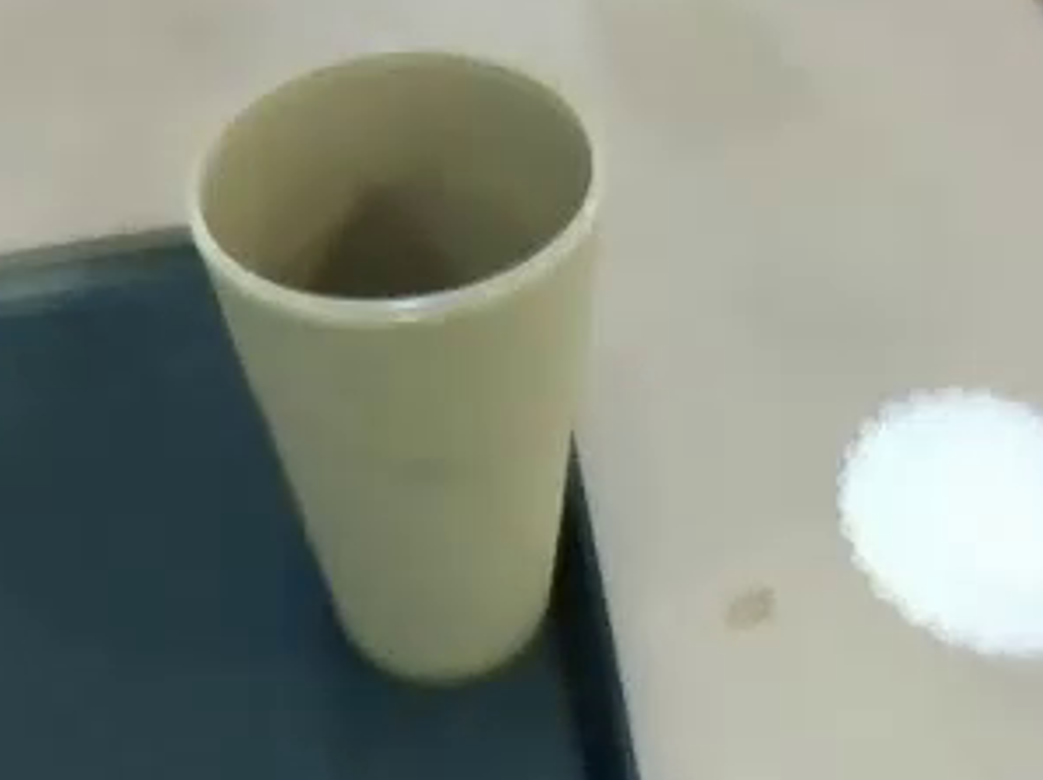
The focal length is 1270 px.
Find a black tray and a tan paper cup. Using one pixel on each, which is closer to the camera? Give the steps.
Black tray: pixel (50, 627), depth ~ 38.1 cm
Tan paper cup: pixel (393, 215), depth ~ 30.3 cm
Comparison: 30.3 < 38.1
Answer: tan paper cup
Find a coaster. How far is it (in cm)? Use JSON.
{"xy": [985, 522], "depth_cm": 38.4}
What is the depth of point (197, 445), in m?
0.417
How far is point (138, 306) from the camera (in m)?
0.454
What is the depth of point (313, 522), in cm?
31.5
